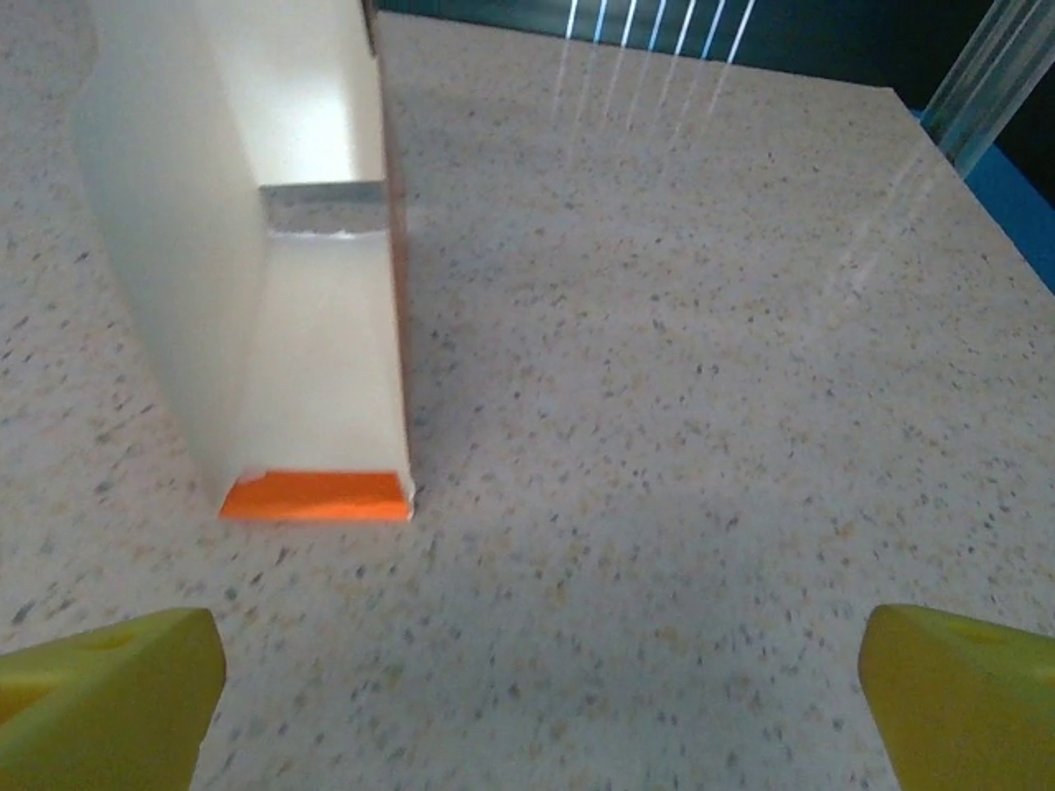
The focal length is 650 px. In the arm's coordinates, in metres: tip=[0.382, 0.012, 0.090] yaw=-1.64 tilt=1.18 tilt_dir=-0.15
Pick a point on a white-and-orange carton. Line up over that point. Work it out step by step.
White-and-orange carton: at (281, 297)
Spot straight below the gripper: (483, 762)
Gap right in the picture: about -0.080 m
Gap up in the picture: about 0.148 m
Picture right, in the arm's axes = (cos(yaw), sin(yaw)) = (cos(-1.64), sin(-1.64)) = (-0.069, -0.998)
Picture up, in the arm's axes = (-sin(yaw), cos(yaw)) = (0.998, -0.069)
Move = gap right * picture right + gap up * picture up = -0.080 * (-0.069, -0.998) + 0.148 * (0.998, -0.069) = (0.153, 0.070) m
Target = tip + move = (0.382, 0.012) + (0.153, 0.070) = (0.535, 0.082) m
Length of the move = sqrt(0.153^2 + 0.070^2) = 0.168 m
Lined up before the move (within 0.02 m)? 0.168 >= 0.02, so no
